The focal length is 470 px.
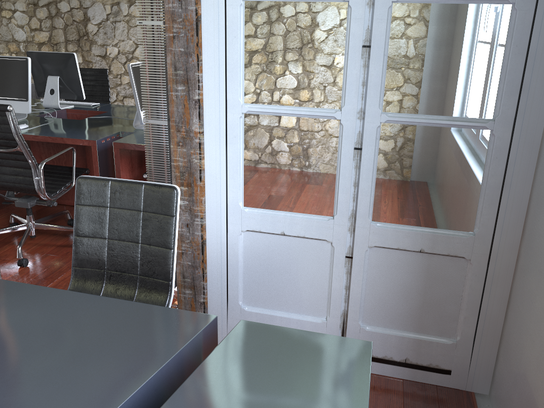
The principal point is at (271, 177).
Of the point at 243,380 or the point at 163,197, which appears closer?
the point at 243,380

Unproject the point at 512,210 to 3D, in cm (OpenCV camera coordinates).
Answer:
(90, 12, 177)

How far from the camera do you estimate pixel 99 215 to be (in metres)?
1.81

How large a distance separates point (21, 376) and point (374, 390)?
144 cm

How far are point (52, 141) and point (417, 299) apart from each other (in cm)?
254

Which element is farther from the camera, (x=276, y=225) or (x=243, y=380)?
(x=276, y=225)

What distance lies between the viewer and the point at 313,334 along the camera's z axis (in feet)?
4.37

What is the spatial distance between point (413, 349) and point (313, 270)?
21.6 inches

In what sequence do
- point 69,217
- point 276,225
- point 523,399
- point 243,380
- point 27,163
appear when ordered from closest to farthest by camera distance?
1. point 243,380
2. point 523,399
3. point 276,225
4. point 27,163
5. point 69,217

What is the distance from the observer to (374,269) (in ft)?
6.53

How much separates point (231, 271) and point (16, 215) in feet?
6.67

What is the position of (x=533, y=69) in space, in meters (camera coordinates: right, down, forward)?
(0.90, -0.37, 1.61)

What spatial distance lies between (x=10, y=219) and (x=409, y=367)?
2.89 m

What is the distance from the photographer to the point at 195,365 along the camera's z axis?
1339 mm

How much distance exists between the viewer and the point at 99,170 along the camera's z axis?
10.4 ft

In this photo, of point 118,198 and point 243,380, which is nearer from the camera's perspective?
point 243,380

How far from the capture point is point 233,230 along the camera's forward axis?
2.08m

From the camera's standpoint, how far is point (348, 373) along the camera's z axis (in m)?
1.19

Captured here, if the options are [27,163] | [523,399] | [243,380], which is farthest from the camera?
[27,163]

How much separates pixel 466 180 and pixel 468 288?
46 centimetres

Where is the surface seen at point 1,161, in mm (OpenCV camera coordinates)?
(-1682, -99, 2929)

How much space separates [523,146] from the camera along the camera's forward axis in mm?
1693

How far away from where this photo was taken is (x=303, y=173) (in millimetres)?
1937
